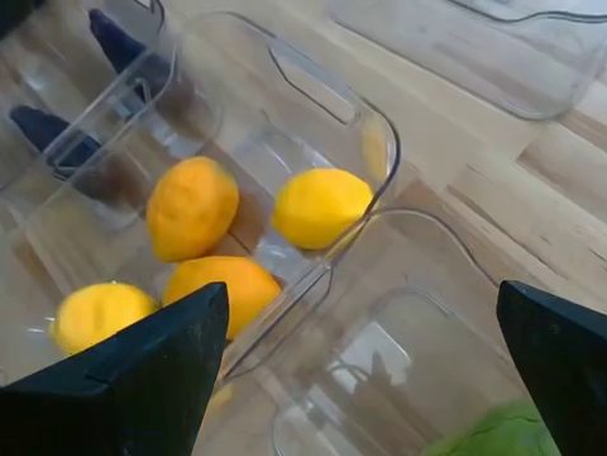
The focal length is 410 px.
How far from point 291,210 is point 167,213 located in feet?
0.276

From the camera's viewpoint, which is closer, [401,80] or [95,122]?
[95,122]

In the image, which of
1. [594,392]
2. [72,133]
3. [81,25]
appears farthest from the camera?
[81,25]

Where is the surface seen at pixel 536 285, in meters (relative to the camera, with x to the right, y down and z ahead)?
(0.150, 0.037, 0.253)

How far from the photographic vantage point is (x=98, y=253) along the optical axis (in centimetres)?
35.6

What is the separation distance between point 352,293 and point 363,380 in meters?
0.058

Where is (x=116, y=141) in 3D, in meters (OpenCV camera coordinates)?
(-0.124, -0.058, 0.283)

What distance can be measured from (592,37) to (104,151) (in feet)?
1.189

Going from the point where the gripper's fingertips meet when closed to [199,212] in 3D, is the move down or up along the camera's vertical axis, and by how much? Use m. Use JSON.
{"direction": "up", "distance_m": 0.029}

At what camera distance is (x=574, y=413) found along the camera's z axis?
76mm

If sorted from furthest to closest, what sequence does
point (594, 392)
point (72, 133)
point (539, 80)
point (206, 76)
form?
point (206, 76) → point (539, 80) → point (72, 133) → point (594, 392)

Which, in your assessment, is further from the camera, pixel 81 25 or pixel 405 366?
pixel 81 25

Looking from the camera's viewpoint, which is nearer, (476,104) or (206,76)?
(476,104)

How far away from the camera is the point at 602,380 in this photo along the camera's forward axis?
0.225 ft

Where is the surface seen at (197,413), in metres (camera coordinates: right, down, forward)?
(-0.023, 0.040, 0.090)

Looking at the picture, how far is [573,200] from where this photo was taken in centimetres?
26.3

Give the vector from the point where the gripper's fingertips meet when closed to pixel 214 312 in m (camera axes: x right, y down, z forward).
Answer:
(-0.039, 0.001, -0.011)

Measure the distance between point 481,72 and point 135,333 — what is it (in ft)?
1.056

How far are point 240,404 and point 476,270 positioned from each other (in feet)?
0.599

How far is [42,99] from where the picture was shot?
441 mm

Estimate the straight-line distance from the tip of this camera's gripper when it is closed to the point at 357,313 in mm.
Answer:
177

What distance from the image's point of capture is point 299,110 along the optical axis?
0.348 m

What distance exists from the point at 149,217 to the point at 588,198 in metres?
0.297

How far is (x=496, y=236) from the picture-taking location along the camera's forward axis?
0.270 metres

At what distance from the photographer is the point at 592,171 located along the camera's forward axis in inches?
10.45

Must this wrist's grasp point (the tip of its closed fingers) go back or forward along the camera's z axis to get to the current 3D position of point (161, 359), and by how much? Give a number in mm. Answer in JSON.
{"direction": "back", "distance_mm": 34}

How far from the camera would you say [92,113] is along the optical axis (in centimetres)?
26.0
